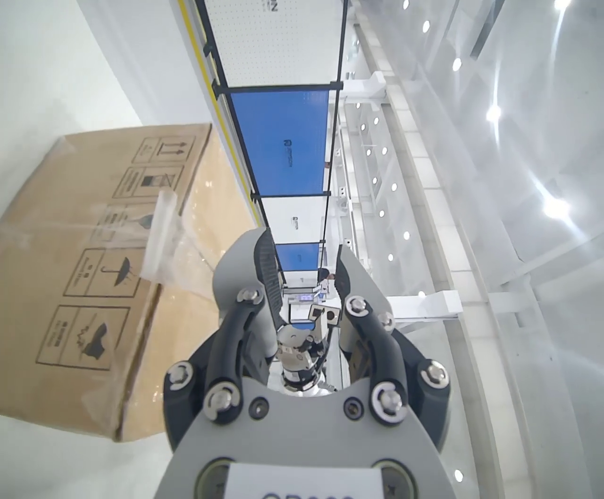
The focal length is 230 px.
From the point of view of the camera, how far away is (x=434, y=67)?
29.138 ft

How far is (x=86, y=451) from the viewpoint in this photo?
0.219 meters

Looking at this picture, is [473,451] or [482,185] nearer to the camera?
[473,451]

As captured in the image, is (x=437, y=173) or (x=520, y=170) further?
(x=437, y=173)

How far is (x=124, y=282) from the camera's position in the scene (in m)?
0.131

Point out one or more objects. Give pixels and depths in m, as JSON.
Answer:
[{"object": "lifted tape", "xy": [159, 237], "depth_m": 0.142}]

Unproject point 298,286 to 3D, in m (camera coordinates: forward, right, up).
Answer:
(6.702, -0.272, -1.091)

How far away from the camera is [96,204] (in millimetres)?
161

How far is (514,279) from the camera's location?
266.05 inches

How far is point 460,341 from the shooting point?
7.214m

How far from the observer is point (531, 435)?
17.789 feet

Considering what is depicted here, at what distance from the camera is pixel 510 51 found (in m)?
5.708

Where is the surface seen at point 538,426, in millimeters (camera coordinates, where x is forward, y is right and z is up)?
(5314, 6304, -4842)

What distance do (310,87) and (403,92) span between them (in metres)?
11.163

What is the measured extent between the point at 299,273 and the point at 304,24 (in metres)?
4.872

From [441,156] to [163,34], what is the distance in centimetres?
1030.0

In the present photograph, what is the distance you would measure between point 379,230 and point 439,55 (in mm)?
7490

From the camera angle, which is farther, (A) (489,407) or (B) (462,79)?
(B) (462,79)
